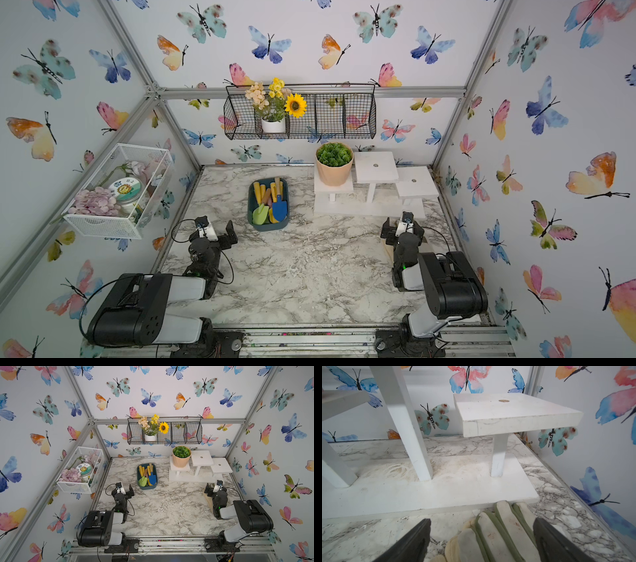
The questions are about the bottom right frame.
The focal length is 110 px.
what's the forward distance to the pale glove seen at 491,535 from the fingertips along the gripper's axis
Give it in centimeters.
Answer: 3.8
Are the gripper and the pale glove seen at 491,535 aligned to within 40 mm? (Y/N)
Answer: N
